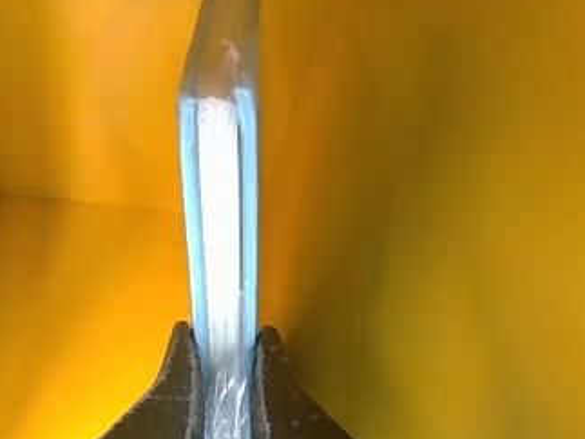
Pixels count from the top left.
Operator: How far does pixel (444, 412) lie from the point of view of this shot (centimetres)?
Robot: 14.8 cm.
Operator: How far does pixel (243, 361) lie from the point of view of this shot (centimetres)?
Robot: 12.6 cm.
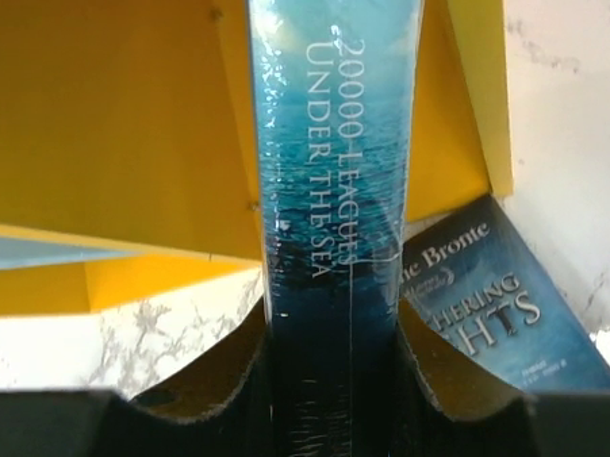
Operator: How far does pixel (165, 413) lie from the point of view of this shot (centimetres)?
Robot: 7.0 cm.
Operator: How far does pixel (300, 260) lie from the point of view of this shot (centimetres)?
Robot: 9.3 cm.
